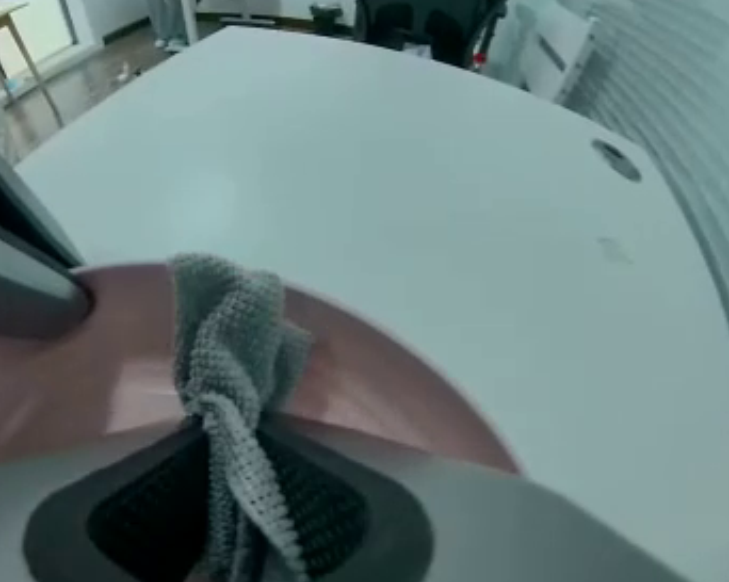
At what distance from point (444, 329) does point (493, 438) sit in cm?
6.8

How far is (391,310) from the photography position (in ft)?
0.543

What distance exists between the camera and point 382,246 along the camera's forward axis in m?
0.185

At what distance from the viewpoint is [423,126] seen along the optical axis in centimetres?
26.9

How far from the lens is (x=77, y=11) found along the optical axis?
1322 mm

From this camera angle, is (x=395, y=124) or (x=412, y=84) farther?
(x=412, y=84)

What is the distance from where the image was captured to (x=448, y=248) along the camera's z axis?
0.197 meters

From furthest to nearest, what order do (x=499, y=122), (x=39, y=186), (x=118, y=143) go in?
(x=499, y=122), (x=118, y=143), (x=39, y=186)

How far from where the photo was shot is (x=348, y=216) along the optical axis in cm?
19.2

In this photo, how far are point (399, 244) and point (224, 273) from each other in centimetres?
11.6

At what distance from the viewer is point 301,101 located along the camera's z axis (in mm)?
256

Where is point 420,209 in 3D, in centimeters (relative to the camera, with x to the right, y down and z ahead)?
(3.7, -5.0, 20.9)

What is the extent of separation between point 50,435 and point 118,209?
13.5cm

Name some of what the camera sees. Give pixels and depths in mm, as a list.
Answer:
- pink plate [9, 386]: 79 mm
- white table [414, 184]: 222 mm
- grey cloth [237, 357]: 98 mm

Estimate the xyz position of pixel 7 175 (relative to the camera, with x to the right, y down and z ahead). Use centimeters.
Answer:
(-14.6, -4.7, 7.4)

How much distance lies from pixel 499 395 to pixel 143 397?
0.159m

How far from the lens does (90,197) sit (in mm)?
151

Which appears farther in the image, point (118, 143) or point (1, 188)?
point (118, 143)
